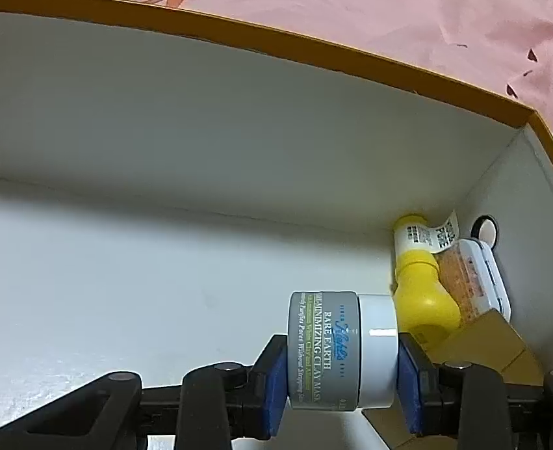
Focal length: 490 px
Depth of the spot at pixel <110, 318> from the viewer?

21.9 centimeters.

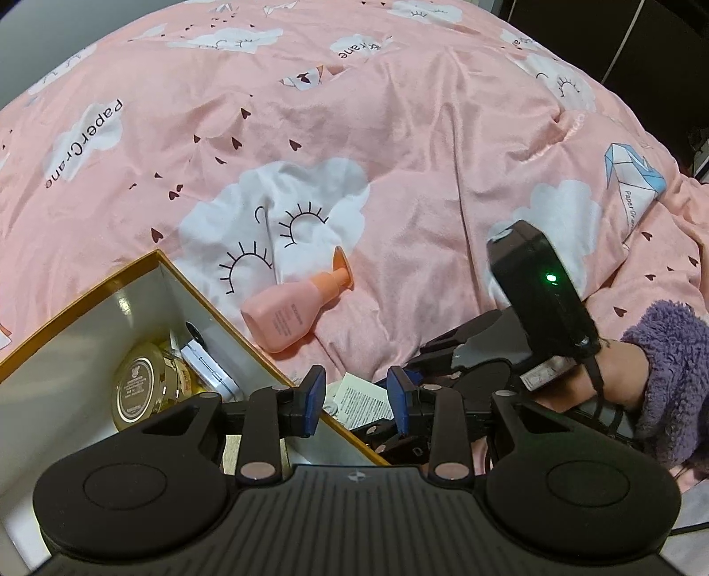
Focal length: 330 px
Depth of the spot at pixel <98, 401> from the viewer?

20.4 centimeters.

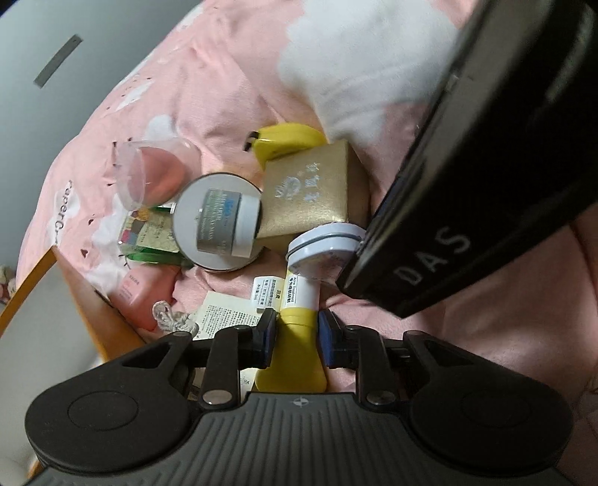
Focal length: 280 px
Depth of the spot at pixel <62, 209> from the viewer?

42.4 centimeters.

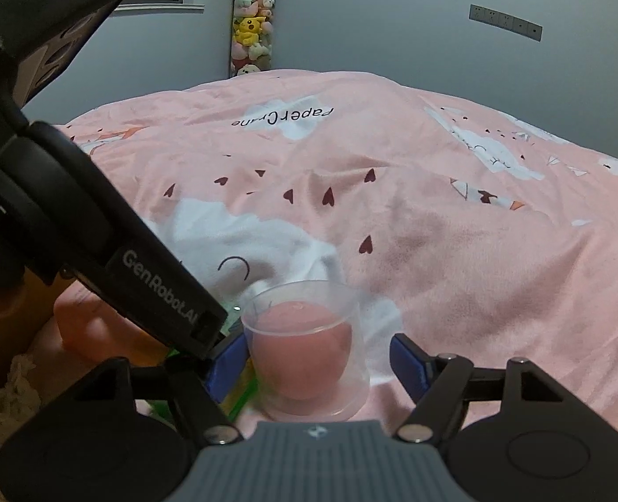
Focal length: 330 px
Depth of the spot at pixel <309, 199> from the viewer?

26.8 centimeters.

